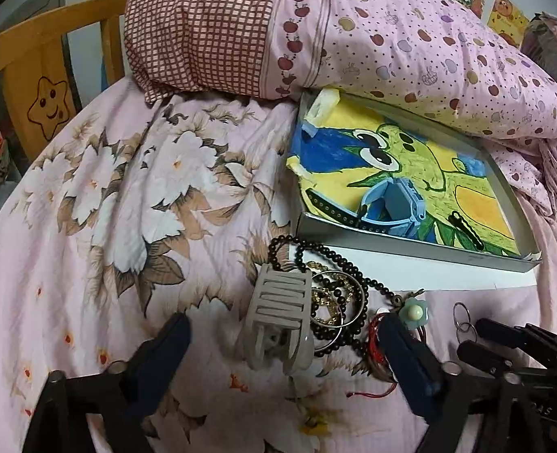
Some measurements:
### In the actual world, the spot at (282, 240) is how far from the spot at (433, 74)? No need to be exact.
Looks like 28 cm.

### Estimate the distance between the camera and the spot at (205, 324). No need to be exact.
Approximately 15 cm.

### Given the spot at (282, 240) and the spot at (448, 403), return the one farther from the camera.
The spot at (282, 240), by depth.

### How far into the scene is the spot at (256, 69), counting from the camera? No need to be exact.
Approximately 27 cm.

### Tell me which of the spot at (95, 180) and the spot at (433, 74) is more distant from the lens.
I think the spot at (433, 74).

### Find the real distance, not the image one, between the spot at (204, 143) and the spot at (256, 69). No need to be exact.
roughly 12 cm

